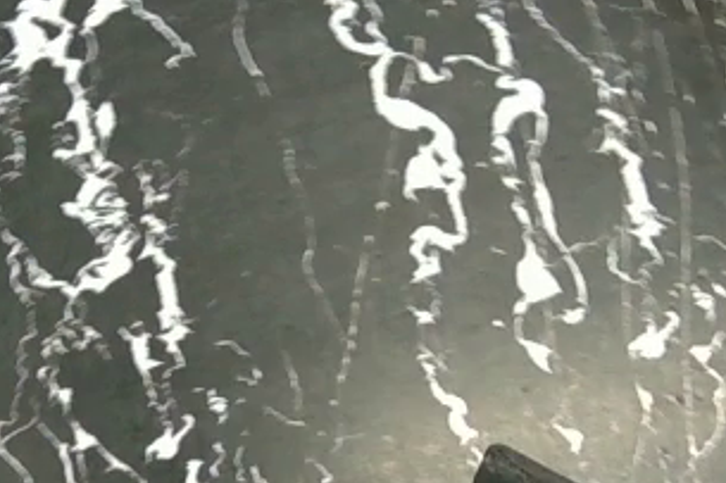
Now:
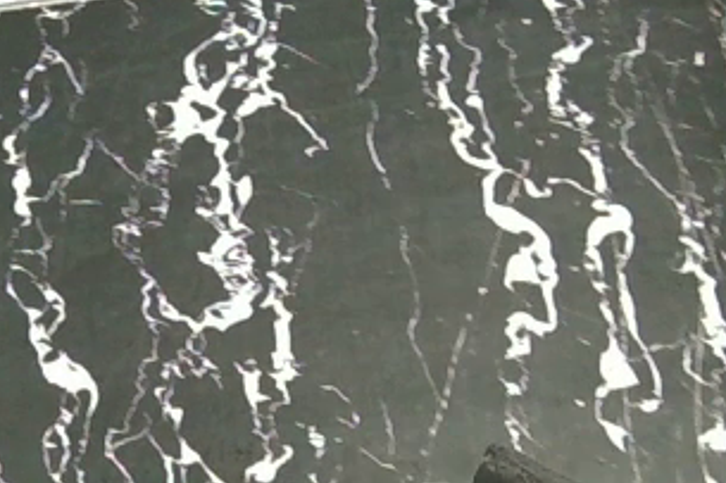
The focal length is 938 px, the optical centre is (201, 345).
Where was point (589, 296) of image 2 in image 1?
[500, 195]
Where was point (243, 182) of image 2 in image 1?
[103, 110]
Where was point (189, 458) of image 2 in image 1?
[84, 442]
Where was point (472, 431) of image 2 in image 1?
[383, 372]
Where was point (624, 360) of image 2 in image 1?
[544, 266]
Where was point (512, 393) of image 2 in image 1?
[424, 322]
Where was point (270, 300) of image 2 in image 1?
[149, 250]
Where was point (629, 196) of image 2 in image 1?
[538, 66]
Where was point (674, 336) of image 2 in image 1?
[597, 230]
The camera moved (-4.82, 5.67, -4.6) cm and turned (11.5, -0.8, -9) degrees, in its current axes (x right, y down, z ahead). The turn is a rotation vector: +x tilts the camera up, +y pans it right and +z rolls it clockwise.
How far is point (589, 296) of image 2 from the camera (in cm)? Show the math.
In image 1: (500, 195)
Lens distortion: small
Without the rotation = (500, 195) rotated by (-11.5, 0.8, 9) degrees = (517, 433)
Disparity in y = 433 − 296 = 137 px
Pixels from centre = 433 − 345 = 88 px
Depth = (focal length × move down − pixels from centre × move ahead) / disparity = (938 × 5.67 − 88 × (-4.6)) / 137 = (5318.46 − (-404.8)) / 137 = 5723.26 / 137 = 41.8 cm
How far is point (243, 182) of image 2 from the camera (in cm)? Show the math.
In image 1: (103, 110)
Lens distortion: small
Without the rotation = (103, 110) rotated by (-11.5, 0.8, 9) degrees = (141, 291)
Disparity in y = 291 − 182 = 109 px
Pixels from centre = 291 − 345 = -54 px
Depth = (focal length × move down − pixels from centre × move ahead) / disparity = (938 × 5.67 − (-54) × (-4.6)) / 109 = (5318.46 − 248.4) / 109 = 5070.06 / 109 = 46.5 cm
